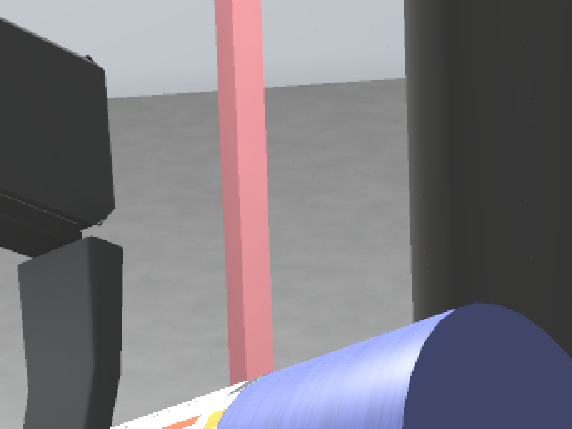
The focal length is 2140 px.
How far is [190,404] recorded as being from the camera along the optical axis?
0.38 meters

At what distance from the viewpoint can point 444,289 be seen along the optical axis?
2.471 feet

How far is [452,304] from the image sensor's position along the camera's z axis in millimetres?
752

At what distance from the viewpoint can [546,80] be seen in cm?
71.1

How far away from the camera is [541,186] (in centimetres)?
72.5

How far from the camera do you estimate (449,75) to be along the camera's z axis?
0.72 metres

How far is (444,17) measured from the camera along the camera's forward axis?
714 mm
